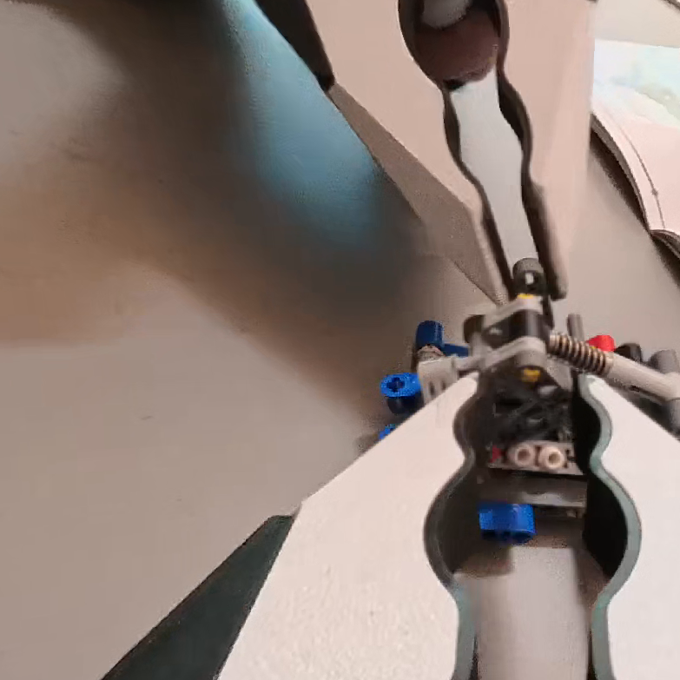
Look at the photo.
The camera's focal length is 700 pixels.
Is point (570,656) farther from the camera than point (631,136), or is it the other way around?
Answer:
Point (631,136).
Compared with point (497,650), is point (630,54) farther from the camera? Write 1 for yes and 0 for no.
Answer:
1
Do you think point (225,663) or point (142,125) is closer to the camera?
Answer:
Point (225,663).
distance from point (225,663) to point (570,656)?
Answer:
About 11.4 cm.
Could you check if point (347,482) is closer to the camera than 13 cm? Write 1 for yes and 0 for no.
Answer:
1
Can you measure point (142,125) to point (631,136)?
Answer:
About 18.4 cm.
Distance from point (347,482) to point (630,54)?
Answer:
About 32.6 cm.
